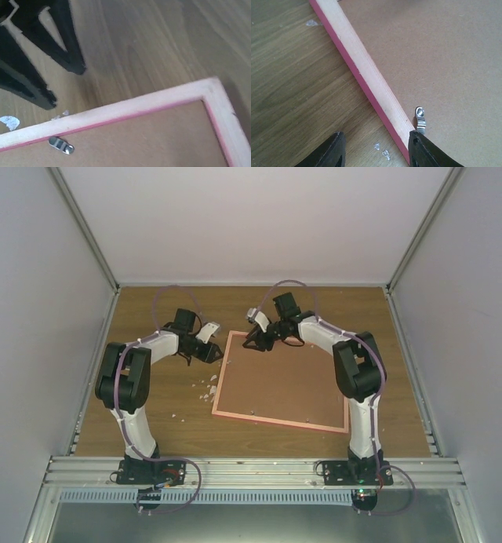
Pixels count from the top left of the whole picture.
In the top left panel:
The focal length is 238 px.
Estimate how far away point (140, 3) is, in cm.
25.9
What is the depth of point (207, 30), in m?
0.22
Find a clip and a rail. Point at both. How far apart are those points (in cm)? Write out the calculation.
Clip: at (61, 145), depth: about 20.3 cm
Rail: at (120, 115), depth: about 19.4 cm
Gap across the image: about 5.6 cm
Depth gap = 20.3 - 19.4 = 0.9 cm
Total distance = sqrt(gap across the image^2 + depth gap^2) = sqrt(5.6^2 + 0.9^2) = 5.7 cm
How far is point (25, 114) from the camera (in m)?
0.24
